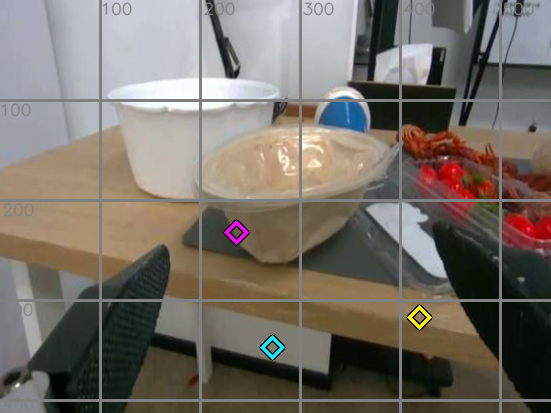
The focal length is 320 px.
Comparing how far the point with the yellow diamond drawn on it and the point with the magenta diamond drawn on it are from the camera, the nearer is the point with the yellow diamond drawn on it.
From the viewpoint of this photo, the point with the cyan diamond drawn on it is 115.3 centimetres away.
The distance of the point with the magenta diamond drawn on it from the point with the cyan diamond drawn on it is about 94.8 centimetres.
